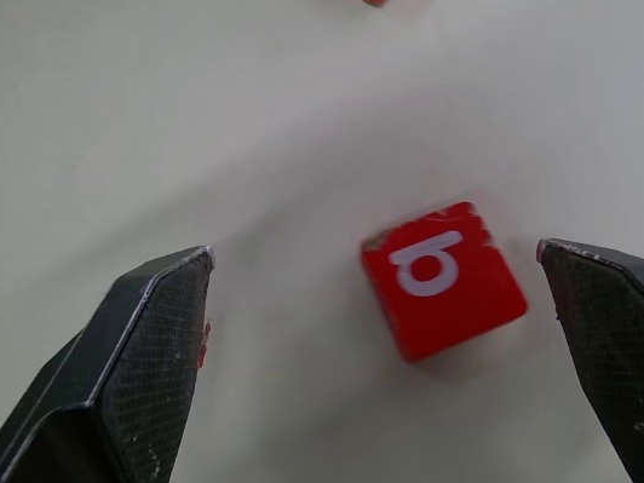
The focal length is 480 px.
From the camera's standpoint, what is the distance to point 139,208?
125 mm

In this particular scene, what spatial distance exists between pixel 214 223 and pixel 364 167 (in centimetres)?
4.2

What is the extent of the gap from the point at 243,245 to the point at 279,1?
7.9 cm

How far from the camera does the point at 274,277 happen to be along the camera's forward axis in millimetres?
117

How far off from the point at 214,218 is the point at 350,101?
5.0 centimetres

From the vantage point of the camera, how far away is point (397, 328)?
104 mm

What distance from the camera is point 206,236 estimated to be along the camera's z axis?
0.122 m

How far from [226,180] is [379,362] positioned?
0.061 metres

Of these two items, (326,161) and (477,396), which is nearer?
(477,396)

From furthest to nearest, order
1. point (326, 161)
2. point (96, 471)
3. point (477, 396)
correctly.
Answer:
point (326, 161), point (477, 396), point (96, 471)

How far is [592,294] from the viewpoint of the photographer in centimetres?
8.0

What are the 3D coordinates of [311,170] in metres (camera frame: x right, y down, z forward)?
(-0.003, -0.019, 0.128)

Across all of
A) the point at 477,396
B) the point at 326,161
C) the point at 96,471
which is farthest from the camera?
the point at 326,161

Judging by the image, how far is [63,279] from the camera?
0.119 metres

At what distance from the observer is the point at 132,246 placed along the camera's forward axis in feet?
0.399

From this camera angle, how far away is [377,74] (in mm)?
137

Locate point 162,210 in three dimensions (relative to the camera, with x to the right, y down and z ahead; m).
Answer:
(-0.041, -0.008, 0.125)

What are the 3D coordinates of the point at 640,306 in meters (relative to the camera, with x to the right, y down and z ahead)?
(0.046, 0.010, 0.068)

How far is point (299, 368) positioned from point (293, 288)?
19 mm

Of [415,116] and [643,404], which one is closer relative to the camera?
[643,404]

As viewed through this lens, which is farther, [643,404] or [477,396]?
[477,396]

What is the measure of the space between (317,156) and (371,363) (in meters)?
0.056

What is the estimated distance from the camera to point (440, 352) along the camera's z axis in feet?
0.344
